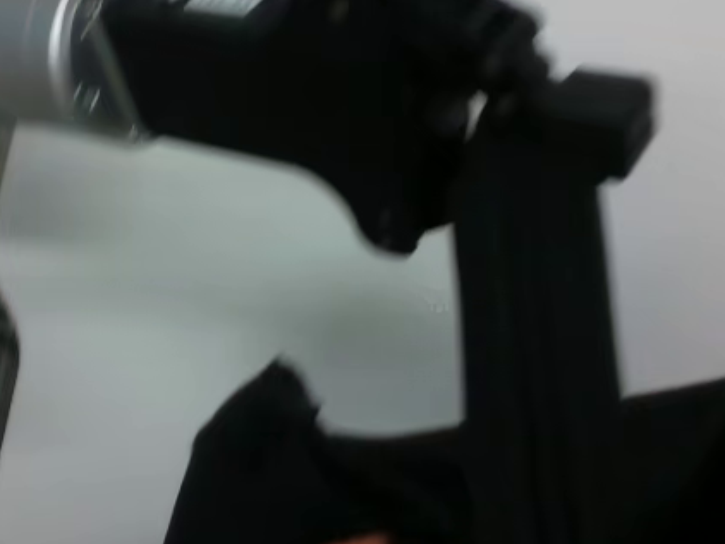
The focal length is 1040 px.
What depth would a depth sensor at the camera report for the spot at (389, 47)?
a. 246 mm b. 66 mm c. 102 mm d. 159 mm
Answer: a
Estimate the distance between the camera and the spot at (708, 349).
a. 405 mm b. 226 mm
Answer: a
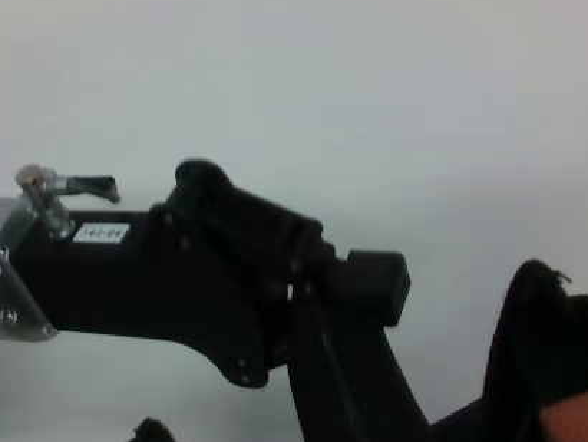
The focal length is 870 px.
What depth would a depth sensor at the camera report for the spot at (323, 0)?
a. 1156 mm b. 594 mm
Answer: b
Estimate the distance between the camera and the spot at (291, 426).
a. 243 mm b. 390 mm
Answer: b
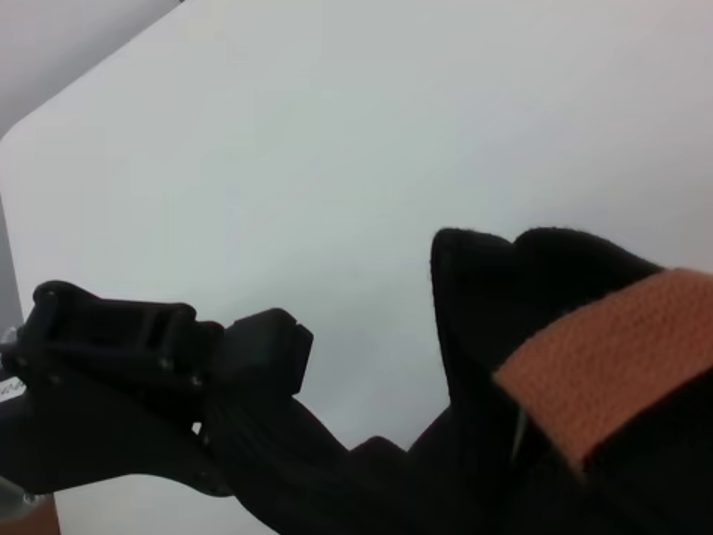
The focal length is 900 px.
What depth would a depth sensor at the camera report for the spot at (532, 262)?
a. 106 mm b. 52 mm c. 217 mm
Answer: c
Estimate the distance between the camera and the spot at (437, 198).
a. 822 mm b. 461 mm
Answer: b
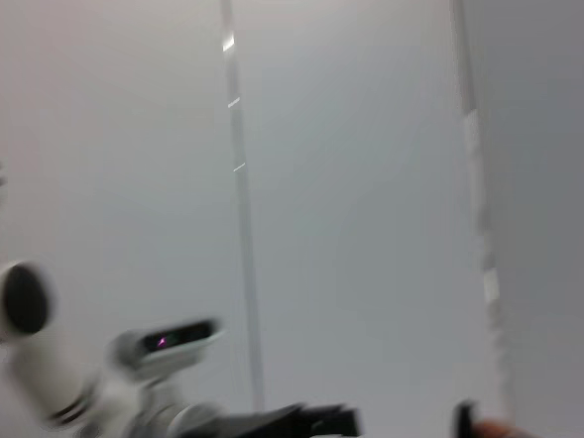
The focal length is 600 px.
What depth would a depth sensor at the camera report for the spot at (556, 329)?
a. 869 mm b. 3566 mm c. 1392 mm d. 2228 mm
Answer: a
Estimate the distance between the camera and the spot at (233, 243).
a. 914 mm b. 471 mm
Answer: a
